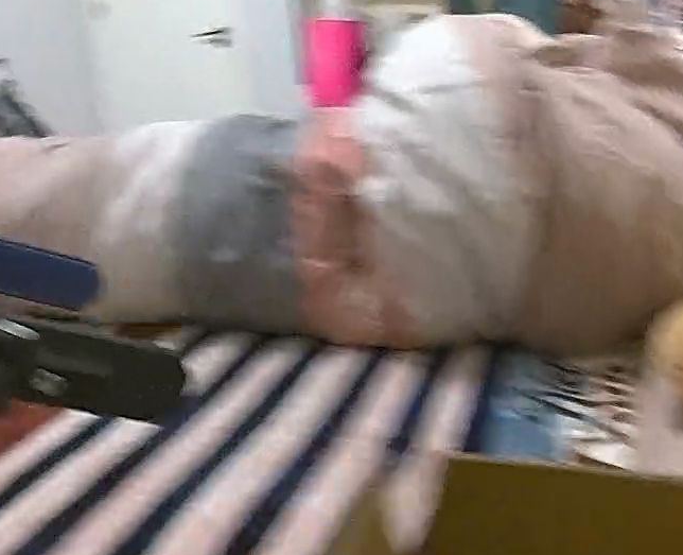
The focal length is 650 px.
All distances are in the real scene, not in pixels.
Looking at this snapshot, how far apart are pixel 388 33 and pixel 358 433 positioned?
2.60 m

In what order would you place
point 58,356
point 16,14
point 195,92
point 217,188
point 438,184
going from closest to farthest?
point 58,356 → point 438,184 → point 217,188 → point 16,14 → point 195,92

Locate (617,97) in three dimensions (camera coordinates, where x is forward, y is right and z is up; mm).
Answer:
(632, 297, 199)

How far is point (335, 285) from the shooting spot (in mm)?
716

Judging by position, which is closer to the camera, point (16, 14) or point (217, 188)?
point (217, 188)

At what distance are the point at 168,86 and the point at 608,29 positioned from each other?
121.55 inches

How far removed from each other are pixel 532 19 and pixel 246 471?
8.737ft

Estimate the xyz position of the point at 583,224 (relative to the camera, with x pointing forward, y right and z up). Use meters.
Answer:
(0.613, 0.239, 0.060)

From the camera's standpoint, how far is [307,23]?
2.89 metres

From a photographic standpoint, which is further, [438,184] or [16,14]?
[16,14]

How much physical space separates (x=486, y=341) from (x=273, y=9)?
2.79 meters

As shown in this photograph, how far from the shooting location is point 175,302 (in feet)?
2.48

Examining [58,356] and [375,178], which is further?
[375,178]

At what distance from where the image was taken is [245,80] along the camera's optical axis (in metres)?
3.27

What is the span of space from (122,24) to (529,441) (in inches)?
136.78

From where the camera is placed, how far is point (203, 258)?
724 mm

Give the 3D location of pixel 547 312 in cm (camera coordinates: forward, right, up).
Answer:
(67.8, 22.2, -2.9)

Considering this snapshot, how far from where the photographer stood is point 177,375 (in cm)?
15.4

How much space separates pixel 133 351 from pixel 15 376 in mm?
34

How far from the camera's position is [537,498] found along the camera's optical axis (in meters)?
0.23

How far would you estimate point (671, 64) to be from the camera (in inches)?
24.82

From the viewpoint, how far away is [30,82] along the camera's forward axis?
3.01 meters

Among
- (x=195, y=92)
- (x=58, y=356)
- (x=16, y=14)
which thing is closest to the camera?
(x=58, y=356)
